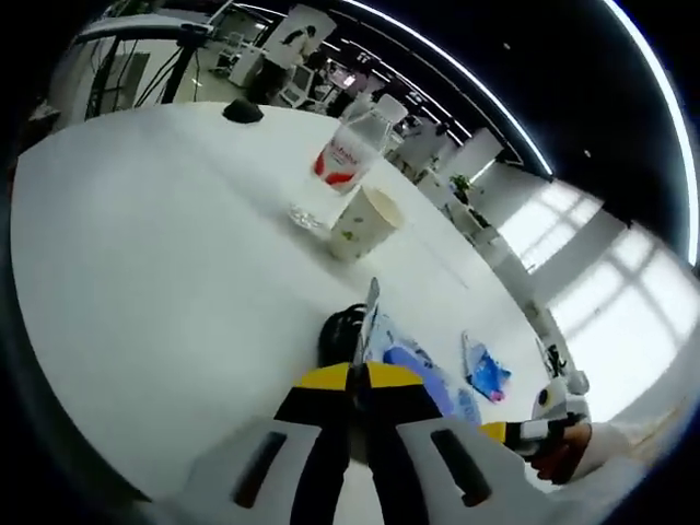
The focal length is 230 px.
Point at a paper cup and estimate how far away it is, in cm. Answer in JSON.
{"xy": [370, 218], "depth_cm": 23.5}
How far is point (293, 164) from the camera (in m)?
0.365
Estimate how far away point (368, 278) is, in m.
0.297
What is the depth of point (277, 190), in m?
0.286
